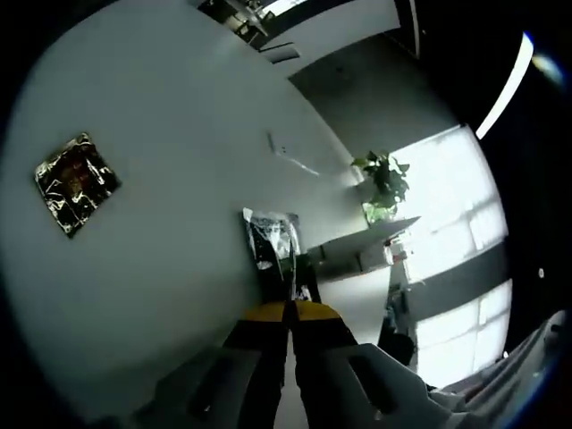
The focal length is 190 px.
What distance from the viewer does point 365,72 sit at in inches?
84.98

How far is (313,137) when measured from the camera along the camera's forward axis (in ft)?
2.11

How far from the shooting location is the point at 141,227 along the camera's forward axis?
0.11 meters

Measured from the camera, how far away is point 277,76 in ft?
2.03

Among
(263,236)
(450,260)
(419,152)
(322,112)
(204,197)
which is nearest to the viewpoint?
(204,197)

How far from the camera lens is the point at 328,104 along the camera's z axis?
250.2 cm

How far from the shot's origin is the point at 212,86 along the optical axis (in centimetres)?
23.5

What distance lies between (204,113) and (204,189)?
115 millimetres

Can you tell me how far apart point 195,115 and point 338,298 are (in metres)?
0.39

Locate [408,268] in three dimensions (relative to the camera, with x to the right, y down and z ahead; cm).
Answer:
(158.6, 71.9, 209.2)

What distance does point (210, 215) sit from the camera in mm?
169

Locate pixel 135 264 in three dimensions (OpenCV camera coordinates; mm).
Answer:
(-106, 35, 94)

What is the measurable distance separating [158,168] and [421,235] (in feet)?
8.74

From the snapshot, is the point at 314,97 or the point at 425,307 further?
the point at 314,97

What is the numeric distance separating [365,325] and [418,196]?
2.29 meters

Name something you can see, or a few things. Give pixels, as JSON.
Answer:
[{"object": "clear sachet", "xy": [273, 237]}]

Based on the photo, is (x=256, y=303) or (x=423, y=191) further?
(x=423, y=191)

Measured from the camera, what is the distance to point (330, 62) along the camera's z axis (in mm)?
2373
